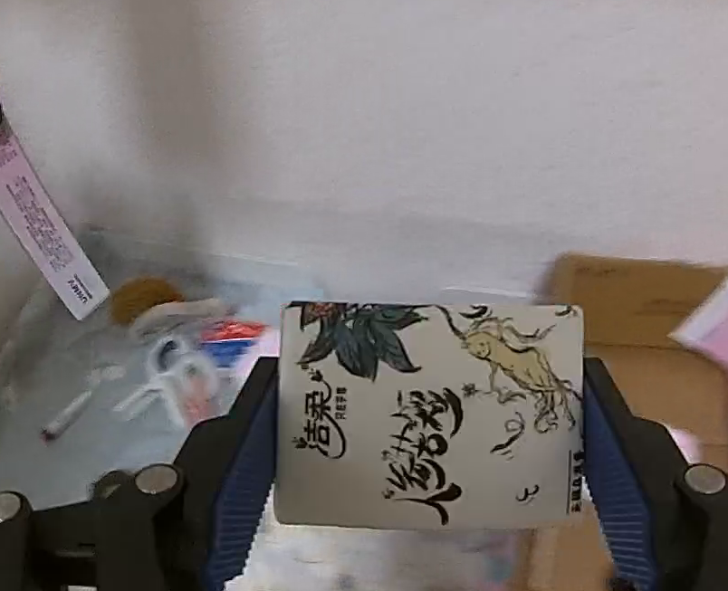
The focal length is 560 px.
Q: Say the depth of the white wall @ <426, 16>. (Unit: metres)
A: 0.254 meters.
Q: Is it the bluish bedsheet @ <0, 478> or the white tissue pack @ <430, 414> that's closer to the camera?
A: The white tissue pack.
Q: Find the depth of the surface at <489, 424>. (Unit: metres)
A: 0.106 meters.
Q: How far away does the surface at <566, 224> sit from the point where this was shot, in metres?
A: 0.344 meters.
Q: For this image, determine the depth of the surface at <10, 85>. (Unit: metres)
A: 0.360 meters.
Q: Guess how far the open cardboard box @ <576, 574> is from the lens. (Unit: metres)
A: 0.310 meters.
